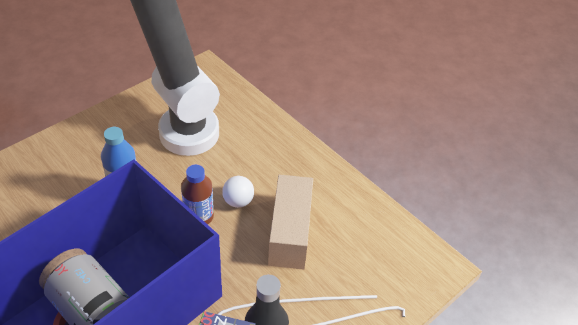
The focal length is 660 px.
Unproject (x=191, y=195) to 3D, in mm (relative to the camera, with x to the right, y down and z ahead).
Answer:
(-163, 55, 1093)

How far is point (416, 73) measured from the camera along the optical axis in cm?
252.2

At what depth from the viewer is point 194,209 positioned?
1.117m

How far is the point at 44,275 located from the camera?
95.9 centimetres

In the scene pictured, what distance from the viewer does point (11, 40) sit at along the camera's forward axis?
2.535 meters

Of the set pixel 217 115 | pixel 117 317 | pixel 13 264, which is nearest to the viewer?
pixel 117 317

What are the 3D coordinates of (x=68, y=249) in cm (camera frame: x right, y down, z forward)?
(-34.4, 13.5, 102.6)

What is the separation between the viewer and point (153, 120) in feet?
4.349

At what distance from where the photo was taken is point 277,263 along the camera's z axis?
3.608 feet

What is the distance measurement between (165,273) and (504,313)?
1252 millimetres

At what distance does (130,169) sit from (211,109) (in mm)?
244

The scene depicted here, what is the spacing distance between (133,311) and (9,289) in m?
0.227

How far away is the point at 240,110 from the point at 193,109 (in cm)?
18.5

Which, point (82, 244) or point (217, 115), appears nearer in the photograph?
point (82, 244)

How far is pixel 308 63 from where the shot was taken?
252.9 centimetres

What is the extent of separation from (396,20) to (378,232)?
175.9 cm

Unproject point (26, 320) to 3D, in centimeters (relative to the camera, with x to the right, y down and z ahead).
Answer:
(-40.7, 24.4, 101.7)

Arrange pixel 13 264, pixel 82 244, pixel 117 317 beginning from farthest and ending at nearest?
pixel 82 244 → pixel 13 264 → pixel 117 317

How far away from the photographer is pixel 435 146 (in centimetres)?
226.5

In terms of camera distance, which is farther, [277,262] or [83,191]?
[277,262]

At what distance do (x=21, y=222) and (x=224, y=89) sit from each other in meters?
0.491

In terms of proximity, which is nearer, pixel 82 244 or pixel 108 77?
pixel 82 244

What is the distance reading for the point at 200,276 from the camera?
0.969m
